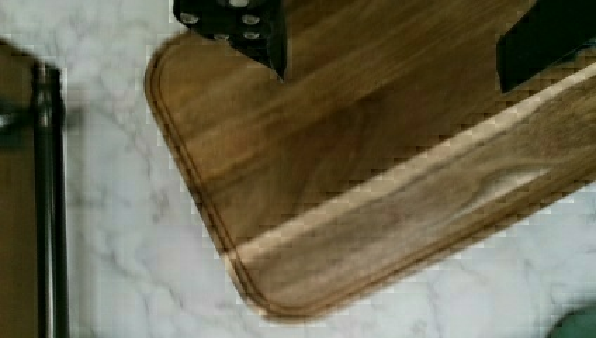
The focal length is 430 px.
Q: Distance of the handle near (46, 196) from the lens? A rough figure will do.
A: approx. 14 in
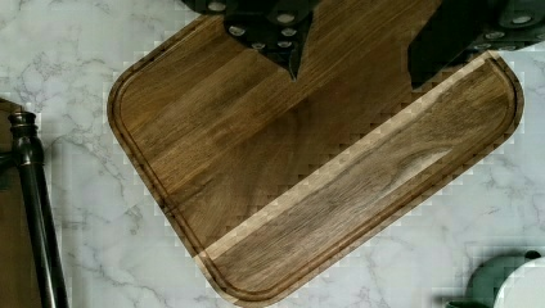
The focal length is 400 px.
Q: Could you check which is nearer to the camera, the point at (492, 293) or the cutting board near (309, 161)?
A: the point at (492, 293)
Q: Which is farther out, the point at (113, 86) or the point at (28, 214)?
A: the point at (113, 86)
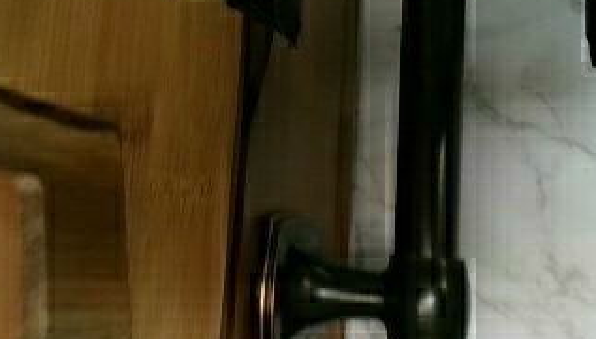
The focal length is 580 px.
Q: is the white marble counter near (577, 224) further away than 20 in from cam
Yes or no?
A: no
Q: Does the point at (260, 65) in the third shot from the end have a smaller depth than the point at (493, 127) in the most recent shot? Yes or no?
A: no
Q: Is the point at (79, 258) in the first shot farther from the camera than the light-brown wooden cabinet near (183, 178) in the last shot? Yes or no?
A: yes
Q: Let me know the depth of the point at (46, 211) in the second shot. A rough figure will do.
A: approx. 15 in
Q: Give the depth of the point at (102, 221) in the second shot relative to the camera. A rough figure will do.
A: approx. 18 in
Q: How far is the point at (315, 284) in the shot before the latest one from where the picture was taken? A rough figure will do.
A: approx. 17 in
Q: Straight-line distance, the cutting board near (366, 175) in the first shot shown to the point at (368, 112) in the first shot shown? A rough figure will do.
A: approx. 2 in
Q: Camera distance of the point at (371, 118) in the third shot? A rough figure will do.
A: approx. 11 in
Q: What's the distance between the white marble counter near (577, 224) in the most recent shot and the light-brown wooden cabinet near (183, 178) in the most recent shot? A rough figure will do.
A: approx. 7 in
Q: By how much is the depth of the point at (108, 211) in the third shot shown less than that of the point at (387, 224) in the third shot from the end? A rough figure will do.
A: 9 in
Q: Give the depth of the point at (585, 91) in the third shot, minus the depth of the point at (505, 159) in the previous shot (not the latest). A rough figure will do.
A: -7 in
